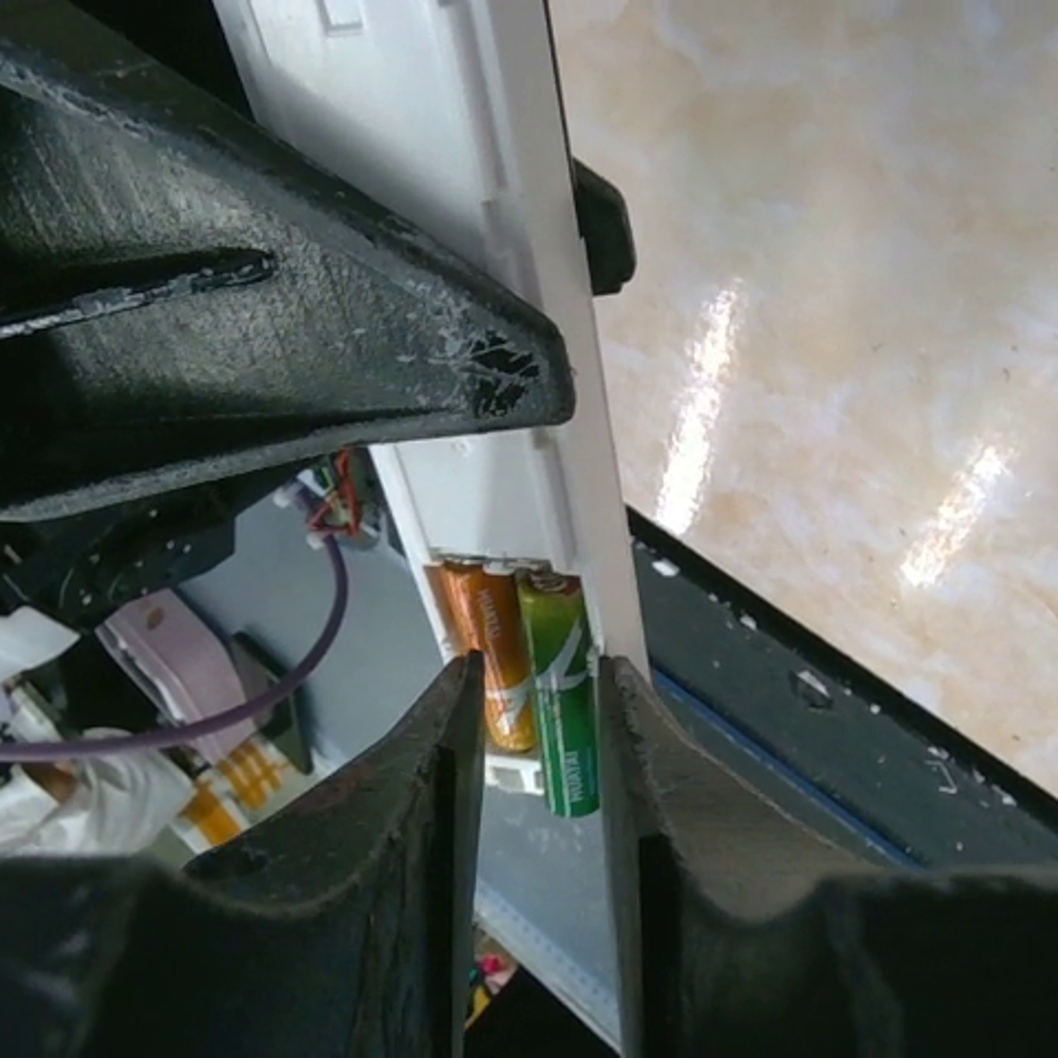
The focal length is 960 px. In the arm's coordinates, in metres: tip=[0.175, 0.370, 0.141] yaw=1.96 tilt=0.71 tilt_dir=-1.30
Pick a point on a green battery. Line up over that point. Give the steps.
Green battery: pixel (567, 737)
Going straight down, the gripper lands at: (541, 667)
Offset right in the picture ≈ 0.006 m
Offset up in the picture ≈ -0.012 m
Picture right, in the arm's axes = (cos(yaw), sin(yaw)) = (cos(1.96), sin(1.96)) = (-0.379, 0.925)
Picture up, in the arm's axes = (-sin(yaw), cos(yaw)) = (-0.925, -0.379)
Move = offset right * picture right + offset up * picture up = 0.006 * (-0.379, 0.925) + (-0.012) * (-0.925, -0.379) = (0.009, 0.010) m
Target = tip + move = (0.175, 0.370) + (0.009, 0.010) = (0.184, 0.380) m
Distance to move = sqrt(0.009^2 + 0.010^2) = 0.013 m
Already lined up (within 0.02 m)? 0.013 < 0.02, so yes
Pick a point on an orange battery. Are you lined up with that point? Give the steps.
Orange battery: pixel (497, 653)
Going straight down, the gripper lands at: (541, 667)
Offset right in the picture ≈ -0.006 m
Offset up in the picture ≈ 0.001 m
Picture right, in the arm's axes = (cos(yaw), sin(yaw)) = (cos(1.96), sin(1.96)) = (-0.379, 0.925)
Picture up, in the arm's axes = (-sin(yaw), cos(yaw)) = (-0.925, -0.379)
Move = offset right * picture right + offset up * picture up = -0.006 * (-0.379, 0.925) + 0.001 * (-0.925, -0.379) = (0.001, -0.006) m
Target = tip + move = (0.175, 0.370) + (0.001, -0.006) = (0.176, 0.364) m
Distance to move = sqrt(0.001^2 + (-0.006)^2) = 0.006 m
Lined up (within 0.02 m)? 0.006 < 0.02, so yes
